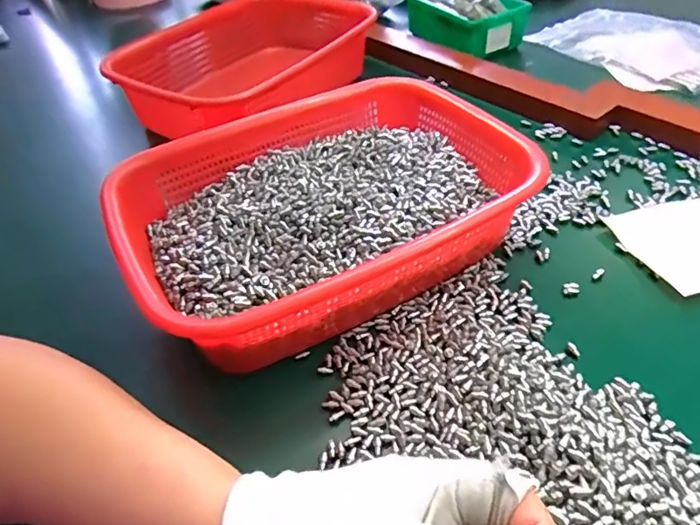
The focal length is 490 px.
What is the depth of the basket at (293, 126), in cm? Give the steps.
Edge pixels: (135, 303), (529, 140)
Physical size ≈ 32.2 cm
Apparent size = √((529 − 135)² + (303 − 140)²) = 426 px
Distance = focal length × physical size / apparent size = 490 × 32.2 / 426 = 37.0 cm
